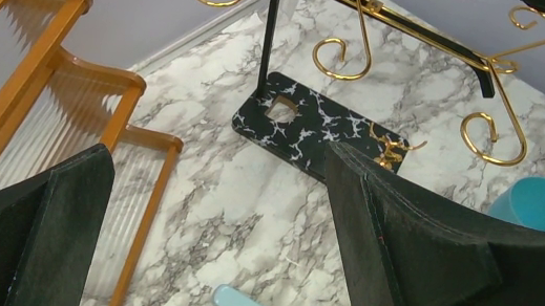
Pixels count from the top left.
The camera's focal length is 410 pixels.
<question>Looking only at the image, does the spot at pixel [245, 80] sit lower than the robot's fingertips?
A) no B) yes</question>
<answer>A)</answer>
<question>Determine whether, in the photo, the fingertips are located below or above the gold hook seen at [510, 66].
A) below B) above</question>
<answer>A)</answer>
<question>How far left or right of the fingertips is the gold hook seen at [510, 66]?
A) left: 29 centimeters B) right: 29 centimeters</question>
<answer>B)</answer>
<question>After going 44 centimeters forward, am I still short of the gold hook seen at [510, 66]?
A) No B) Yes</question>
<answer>A)</answer>
